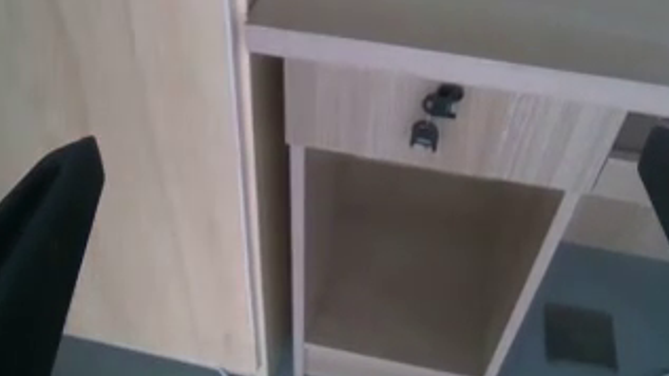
depth check: the point at (591, 121) vs the point at (402, 298), which is farther
Use a full sentence.
=> Between the point at (402, 298) and the point at (591, 121), the one that lies farther from the camera is the point at (402, 298).
What distance is the point at (596, 313) from the camera at in centimetres? Use a full sentence.
=> The point at (596, 313) has a depth from the camera of 117.1 centimeters.
Now find how far the point at (393, 324) is from the point at (452, 205). Answer in centimetres. Use a full sentence.
=> In the real scene, the point at (452, 205) and the point at (393, 324) are separated by 23.1 centimeters, point to point.
